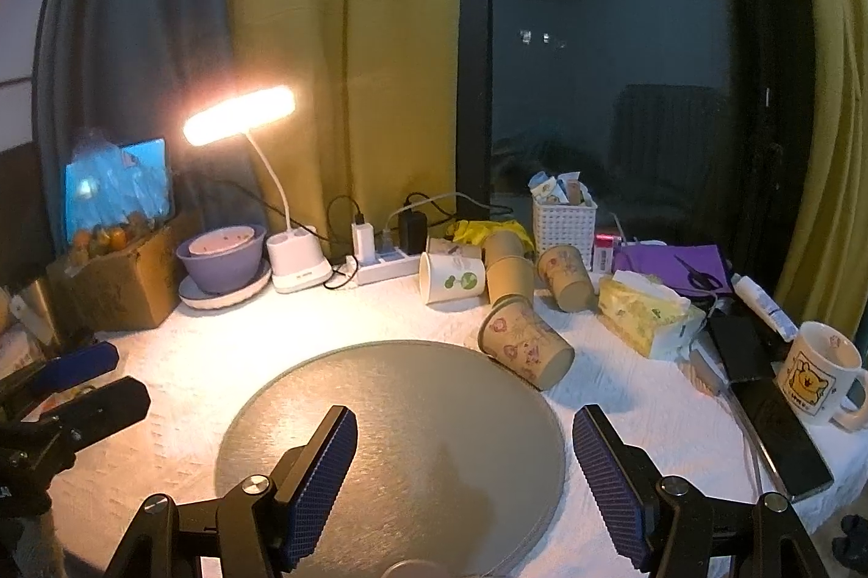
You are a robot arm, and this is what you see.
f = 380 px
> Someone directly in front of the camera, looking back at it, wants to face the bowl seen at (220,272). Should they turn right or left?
right
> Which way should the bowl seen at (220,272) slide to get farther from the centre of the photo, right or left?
left
